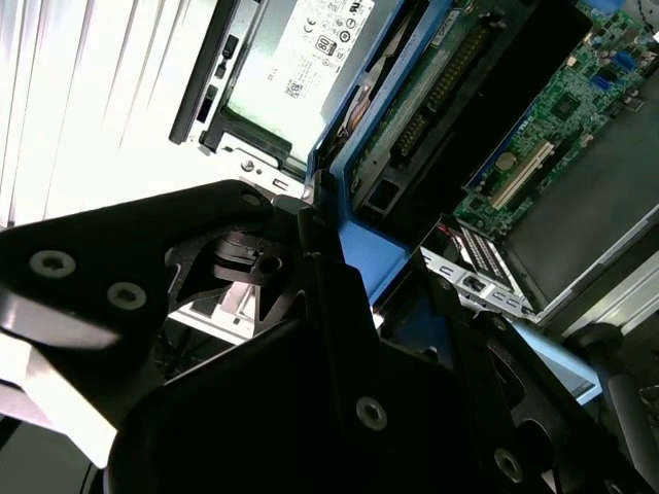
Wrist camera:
### By how much does the camera's distance to the stickered power supply near x=309, y=51 exceed its distance to the blue rail near x=360, y=256? Tell me briefly.
Just about 12.4 centimetres.

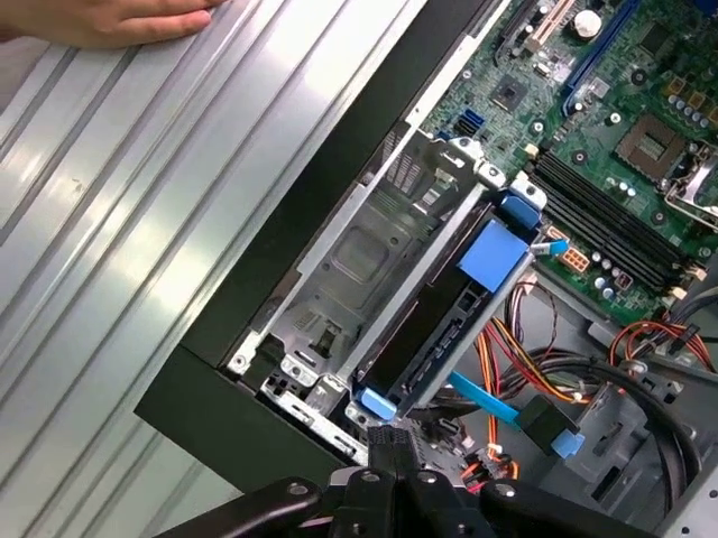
### By how much does the camera's distance to the spot at x=176, y=278 exceed its distance to the disk near x=435, y=337? Tell me briefly.
Just about 15.6 centimetres.

